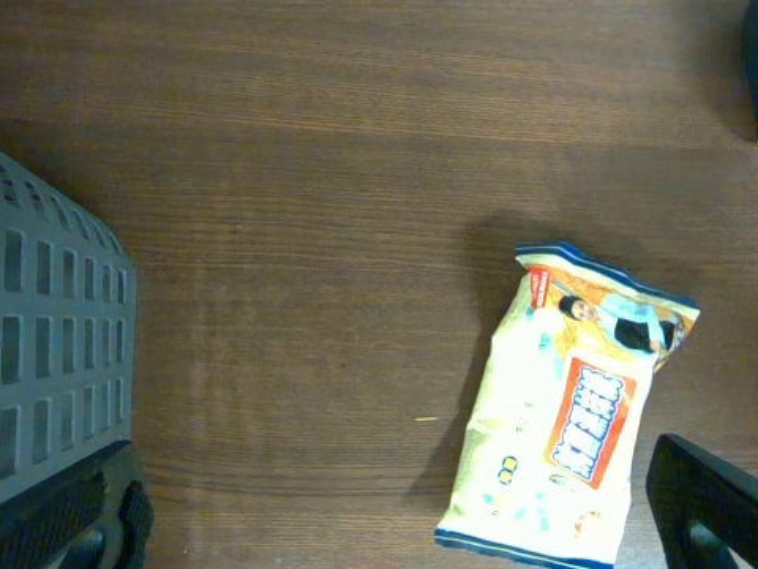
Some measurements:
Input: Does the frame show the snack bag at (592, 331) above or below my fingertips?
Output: Above
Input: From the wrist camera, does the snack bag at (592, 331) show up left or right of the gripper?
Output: Right
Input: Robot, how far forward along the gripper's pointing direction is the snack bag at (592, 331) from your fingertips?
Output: 0.220 m
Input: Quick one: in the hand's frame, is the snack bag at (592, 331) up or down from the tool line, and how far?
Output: 0.104 m down
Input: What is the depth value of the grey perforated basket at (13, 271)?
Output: 0.202 m
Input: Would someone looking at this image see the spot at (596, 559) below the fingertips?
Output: Yes
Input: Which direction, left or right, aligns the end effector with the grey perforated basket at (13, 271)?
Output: Left
